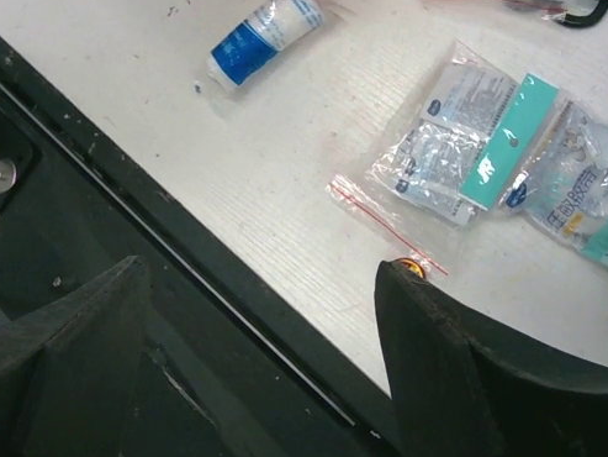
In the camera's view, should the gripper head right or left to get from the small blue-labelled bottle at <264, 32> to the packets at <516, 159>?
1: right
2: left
1: right
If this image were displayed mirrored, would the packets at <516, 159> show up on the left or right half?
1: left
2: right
1: left
